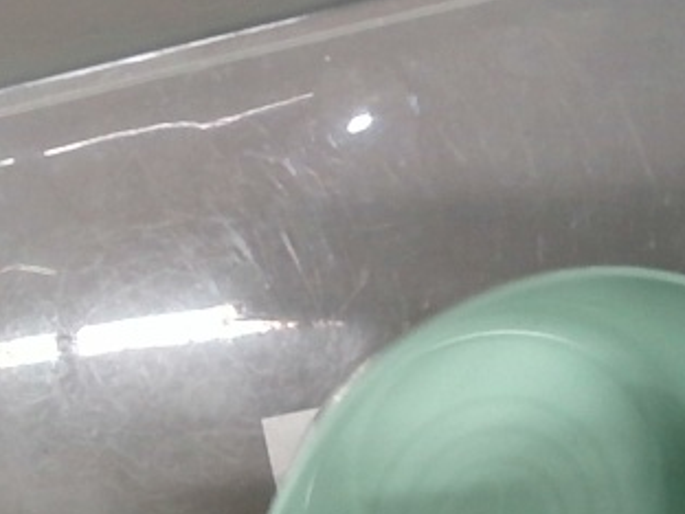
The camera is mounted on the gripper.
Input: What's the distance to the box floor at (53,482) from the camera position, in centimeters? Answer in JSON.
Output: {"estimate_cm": 20.5}
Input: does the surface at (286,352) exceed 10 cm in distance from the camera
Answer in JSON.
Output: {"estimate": true}
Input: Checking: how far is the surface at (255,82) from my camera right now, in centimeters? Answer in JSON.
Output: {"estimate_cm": 20.6}
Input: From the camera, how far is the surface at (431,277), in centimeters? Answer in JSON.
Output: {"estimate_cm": 20.2}
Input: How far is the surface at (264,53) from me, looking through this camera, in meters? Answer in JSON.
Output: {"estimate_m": 0.206}
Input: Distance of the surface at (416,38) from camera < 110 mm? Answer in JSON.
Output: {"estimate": false}
